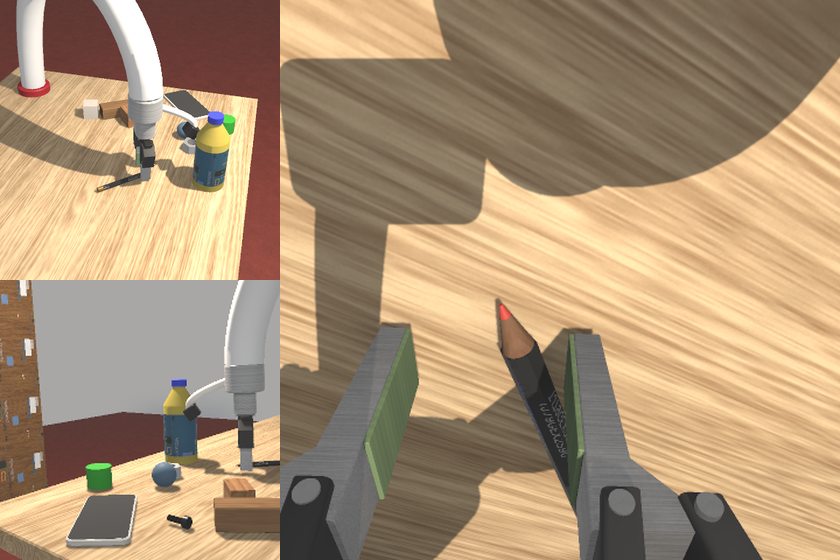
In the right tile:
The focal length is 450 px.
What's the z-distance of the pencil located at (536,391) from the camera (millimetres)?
122 millimeters
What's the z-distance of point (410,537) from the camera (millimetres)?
187 millimeters
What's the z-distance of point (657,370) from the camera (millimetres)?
133 millimeters
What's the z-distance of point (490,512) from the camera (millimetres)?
177 millimeters
